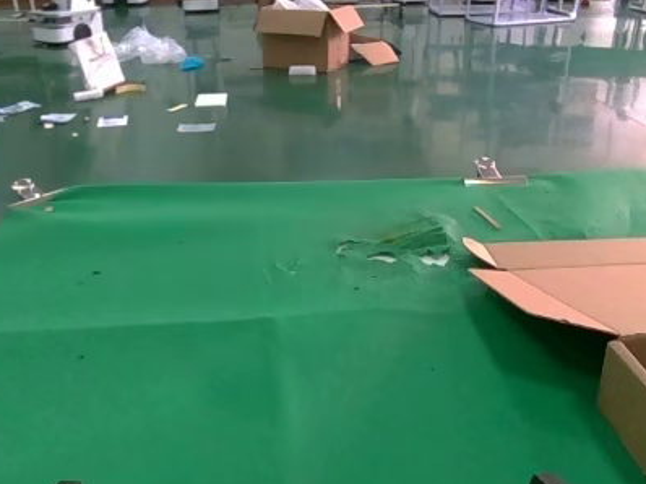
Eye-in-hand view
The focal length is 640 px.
### How far from the camera would you say point (267, 148) is?
[A] 1.57 m
[B] 2.97 m
[C] 0.44 m
[D] 0.83 m
B

### i need the depth for point (335, 241)
[A] 0.38 m
[B] 0.65 m
B

### Looking at this photo, what's the depth of point (7, 337)?
[A] 0.50 m
[B] 0.22 m
[C] 0.76 m
[D] 0.33 m
A

### Give me the range from the camera to point (20, 164).
[A] 2.77 m
[B] 4.87 m
A

### Find the real distance, not the image one, between point (611, 47) and point (7, 337).
[A] 1.07 m
[B] 4.86 m
[C] 2.28 m
[D] 10.38 m
B

### Figure out whether point (161, 7) or point (611, 47) is nearer the camera.
[A] point (161, 7)
[B] point (611, 47)
B

### Camera-to-point (38, 398) range?
[A] 0.30 m
[B] 0.63 m
[C] 0.44 m
C

